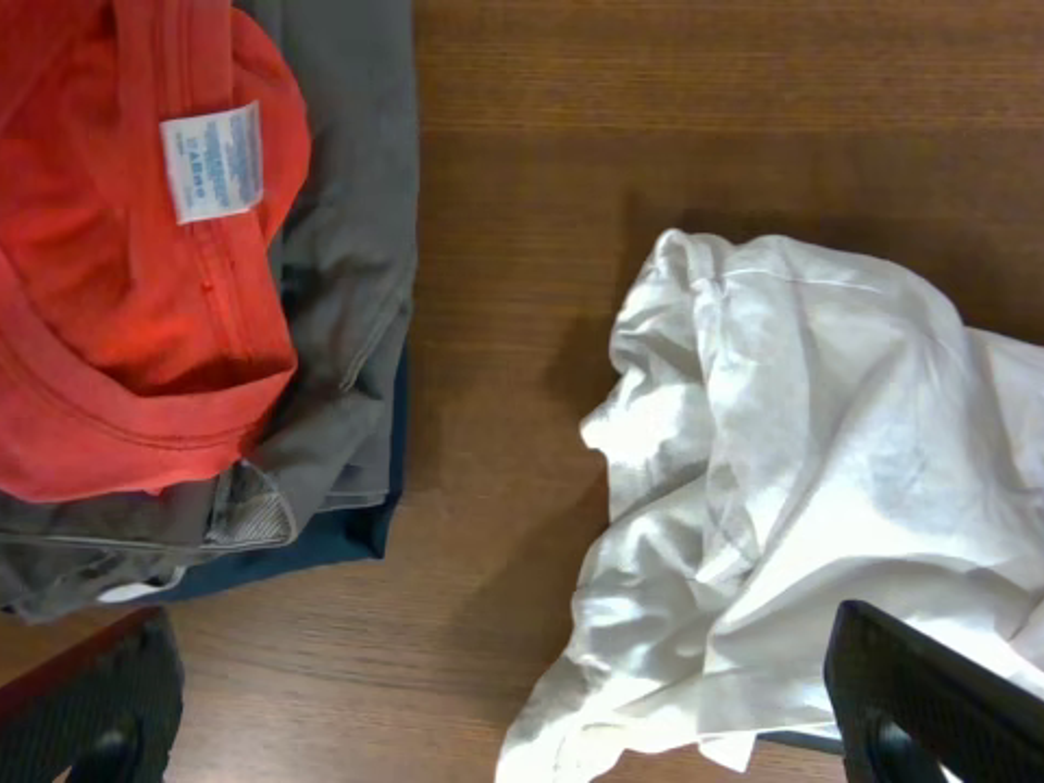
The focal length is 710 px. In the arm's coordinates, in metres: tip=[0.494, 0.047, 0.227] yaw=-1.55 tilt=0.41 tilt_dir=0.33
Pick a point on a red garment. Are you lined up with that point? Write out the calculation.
Red garment: at (55, 351)
Where the gripper would land: (573, 435)
Gap right in the image: about -0.174 m
Gap up in the image: about 0.037 m
Image right, in the arm's axes = (cos(yaw), sin(yaw)) = (cos(-1.55), sin(-1.55)) = (0.021, -1.000)
Image up, in the arm's axes = (-sin(yaw), cos(yaw)) = (1.000, 0.021)
Move = gap right * image right + gap up * image up = -0.174 * (0.021, -1.000) + 0.037 * (1.000, 0.021) = (0.033, 0.175) m
Target = tip + move = (0.494, 0.047) + (0.033, 0.175) = (0.527, 0.222) m
Distance to move = sqrt(0.033^2 + 0.175^2) = 0.178 m
Lined up (within 0.02 m)? 0.178 >= 0.02, so no
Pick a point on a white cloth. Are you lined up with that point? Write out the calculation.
White cloth: at (877, 455)
Where the gripper would land: (573, 435)
Gap right in the image: about 0.114 m
Gap up in the image: about 0.003 m
Image right, in the arm's axes = (cos(yaw), sin(yaw)) = (cos(-1.55), sin(-1.55)) = (0.021, -1.000)
Image up, in the arm's axes = (-sin(yaw), cos(yaw)) = (1.000, 0.021)
Move = gap right * image right + gap up * image up = 0.114 * (0.021, -1.000) + 0.003 * (1.000, 0.021) = (0.005, -0.114) m
Target = tip + move = (0.494, 0.047) + (0.005, -0.114) = (0.499, -0.067) m
Distance to move = sqrt(0.005^2 + (-0.114)^2) = 0.114 m
Lined up (within 0.02 m)? 0.114 >= 0.02, so no
